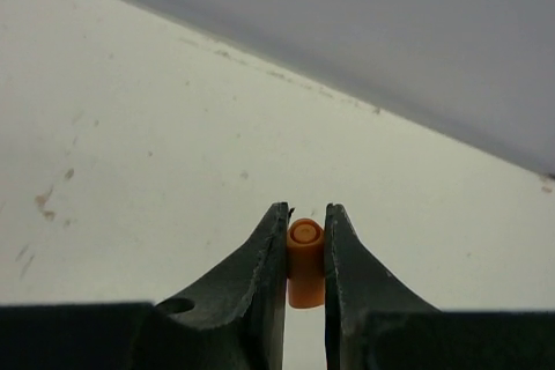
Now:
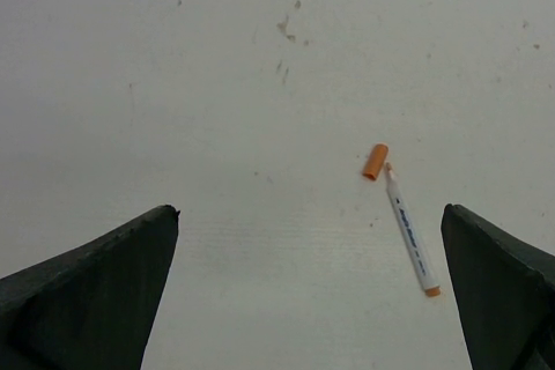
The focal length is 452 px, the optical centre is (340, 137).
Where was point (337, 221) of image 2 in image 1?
out of view
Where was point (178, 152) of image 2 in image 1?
out of view
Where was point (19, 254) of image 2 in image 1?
out of view
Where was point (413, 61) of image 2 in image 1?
[190, 249]
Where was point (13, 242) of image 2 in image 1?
out of view
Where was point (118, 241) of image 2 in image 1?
on the gripper
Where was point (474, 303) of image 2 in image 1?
on the gripper
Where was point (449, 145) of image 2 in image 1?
hidden
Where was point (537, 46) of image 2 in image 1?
hidden
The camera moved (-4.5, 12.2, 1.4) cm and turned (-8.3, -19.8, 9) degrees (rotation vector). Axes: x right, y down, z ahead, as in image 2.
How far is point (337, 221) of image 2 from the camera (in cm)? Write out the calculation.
Same point in image 1: out of view, so can't triangulate
Depth ≈ 36.0 cm
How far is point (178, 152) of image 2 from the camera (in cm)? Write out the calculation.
Same point in image 1: out of view, so can't triangulate
Depth ≈ 35.2 cm
